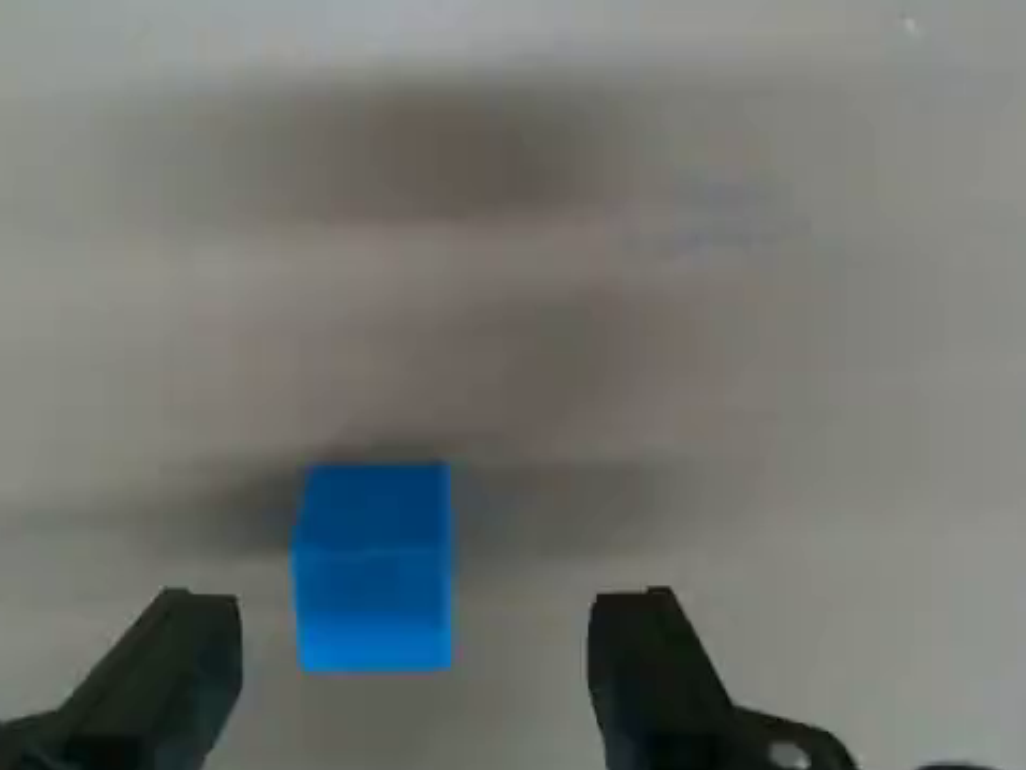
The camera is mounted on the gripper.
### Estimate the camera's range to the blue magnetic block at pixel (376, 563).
It's about 7.0 inches away.

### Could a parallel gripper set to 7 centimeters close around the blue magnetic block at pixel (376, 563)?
Yep.

